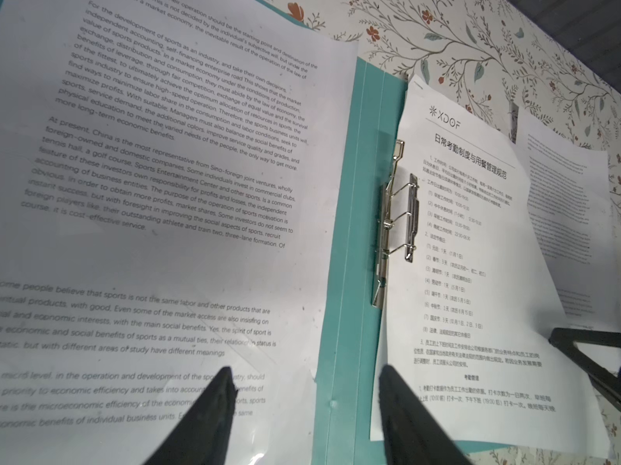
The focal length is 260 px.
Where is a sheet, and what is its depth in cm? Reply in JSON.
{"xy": [473, 308], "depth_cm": 25.6}
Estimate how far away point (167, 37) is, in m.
0.171
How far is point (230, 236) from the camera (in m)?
0.172
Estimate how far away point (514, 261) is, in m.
0.294
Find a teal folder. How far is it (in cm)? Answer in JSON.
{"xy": [342, 444], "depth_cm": 18.5}
